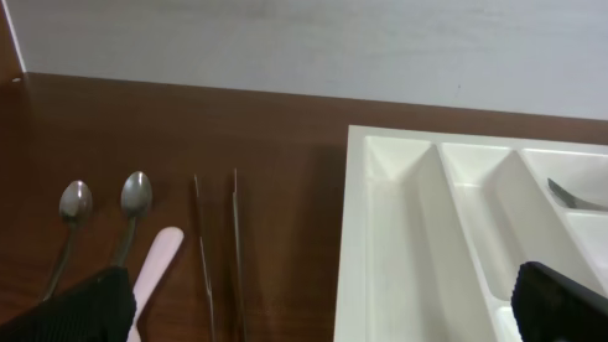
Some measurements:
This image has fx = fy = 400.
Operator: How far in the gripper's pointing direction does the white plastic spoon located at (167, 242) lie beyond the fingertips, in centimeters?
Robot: approximately 19.2 cm
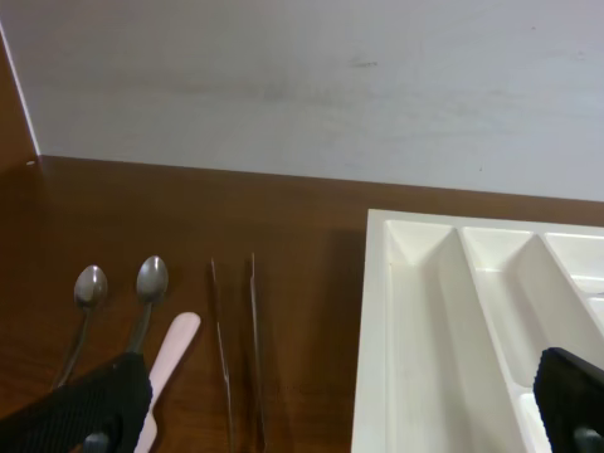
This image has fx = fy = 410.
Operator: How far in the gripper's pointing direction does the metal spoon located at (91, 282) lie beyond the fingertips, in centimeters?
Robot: approximately 23.2 cm
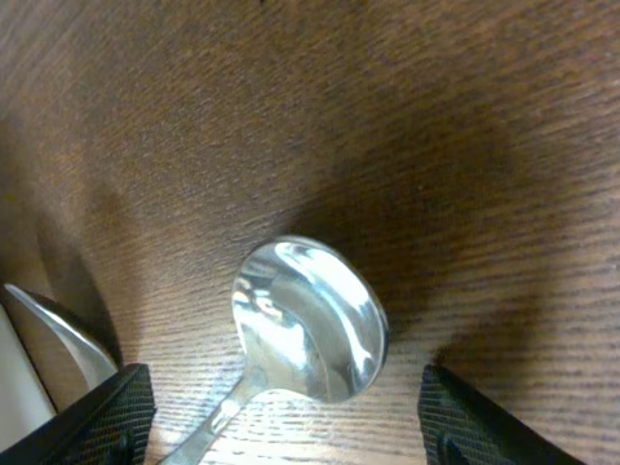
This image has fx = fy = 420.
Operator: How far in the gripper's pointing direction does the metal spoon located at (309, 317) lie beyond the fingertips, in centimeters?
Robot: approximately 0.6 cm
